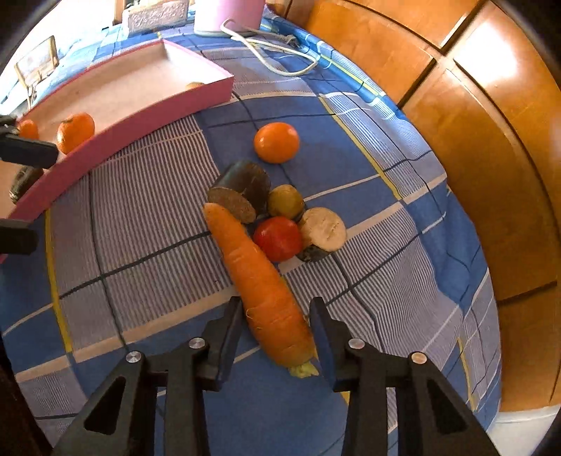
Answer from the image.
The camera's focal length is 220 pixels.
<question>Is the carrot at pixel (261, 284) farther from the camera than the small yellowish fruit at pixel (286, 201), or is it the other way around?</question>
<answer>The small yellowish fruit.</answer>
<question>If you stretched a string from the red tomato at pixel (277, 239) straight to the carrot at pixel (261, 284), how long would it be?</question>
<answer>~3.2 centimetres.</answer>
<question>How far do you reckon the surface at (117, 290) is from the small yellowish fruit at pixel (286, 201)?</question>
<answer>~12.3 centimetres.</answer>
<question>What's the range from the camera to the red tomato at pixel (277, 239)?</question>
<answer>~12.9 centimetres.</answer>
